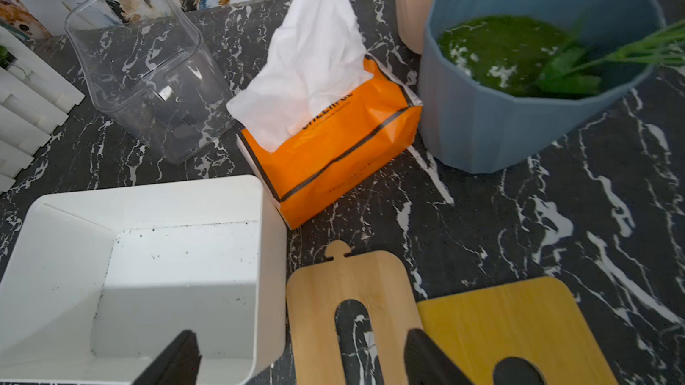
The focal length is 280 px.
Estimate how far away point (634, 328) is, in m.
0.218
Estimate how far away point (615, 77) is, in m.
0.182
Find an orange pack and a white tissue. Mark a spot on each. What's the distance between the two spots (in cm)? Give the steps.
Orange pack: at (363, 130), depth ≈ 24.3 cm
White tissue: at (312, 70), depth ≈ 23.4 cm
Difference across the image ≈ 6.2 cm
Depth difference = 24.3 - 23.4 = 0.9 cm
Total distance = √(difference across the image² + depth difference²) = √(6.2² + 0.9²) = 6.3 cm
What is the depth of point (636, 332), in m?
0.217
